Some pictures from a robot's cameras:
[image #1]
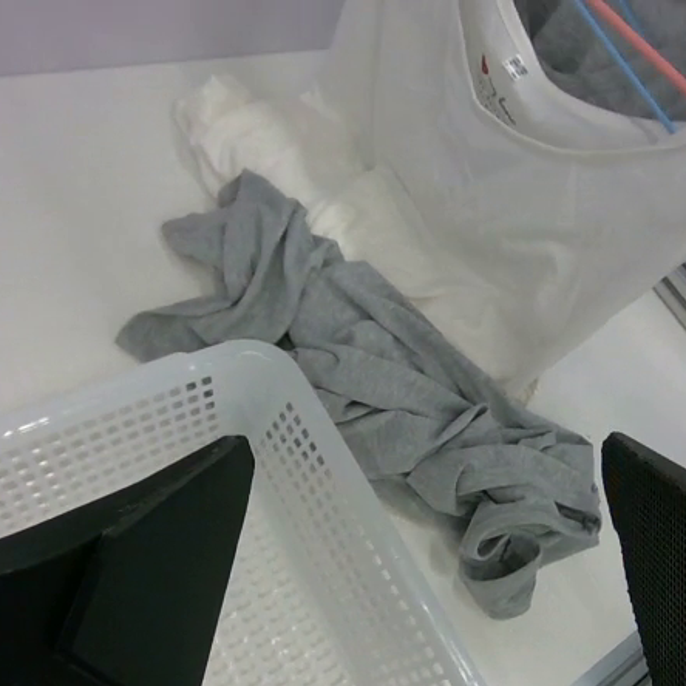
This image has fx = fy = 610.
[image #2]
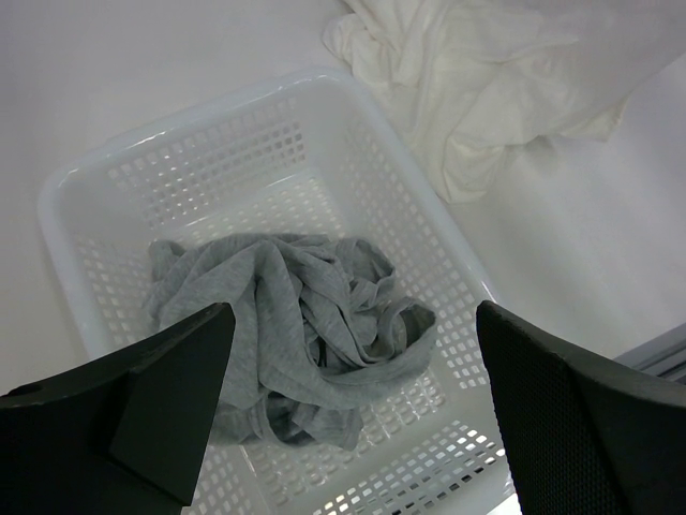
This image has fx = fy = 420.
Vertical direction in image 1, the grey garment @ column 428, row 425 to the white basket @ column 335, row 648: down.
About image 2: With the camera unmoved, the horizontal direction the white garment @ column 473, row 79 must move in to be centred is left.
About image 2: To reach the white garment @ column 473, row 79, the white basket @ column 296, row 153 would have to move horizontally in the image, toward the right.
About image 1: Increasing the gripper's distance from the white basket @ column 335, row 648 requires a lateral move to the right.
